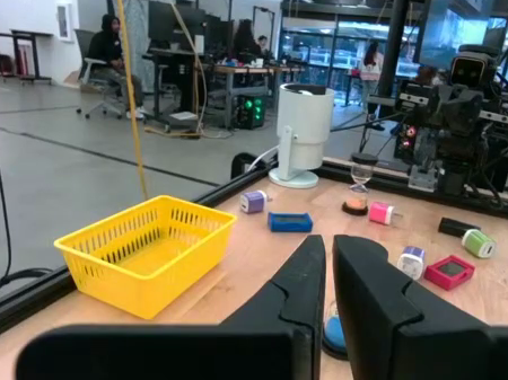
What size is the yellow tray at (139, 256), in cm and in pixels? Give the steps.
Real size ≈ 16.4 cm
Opposite edges: (79, 289), (234, 222)
Size in the image = sqrt((234 - 79)^2 + (289 - 222)^2) = 169 px
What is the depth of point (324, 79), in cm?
477.2
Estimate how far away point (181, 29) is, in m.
4.022
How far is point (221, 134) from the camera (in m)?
4.355
